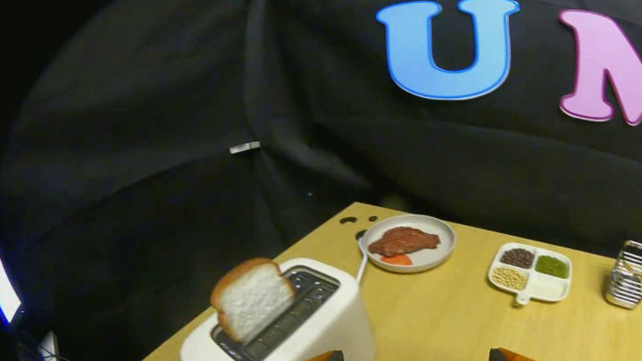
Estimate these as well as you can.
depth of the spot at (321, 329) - 245 mm.
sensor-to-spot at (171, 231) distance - 777 mm.
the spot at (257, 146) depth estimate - 960 mm.
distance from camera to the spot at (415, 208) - 802 mm.
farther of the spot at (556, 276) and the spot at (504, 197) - The spot at (504, 197).
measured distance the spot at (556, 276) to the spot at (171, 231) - 973 mm.
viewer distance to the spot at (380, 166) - 818 mm.
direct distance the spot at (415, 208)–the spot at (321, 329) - 626 mm.
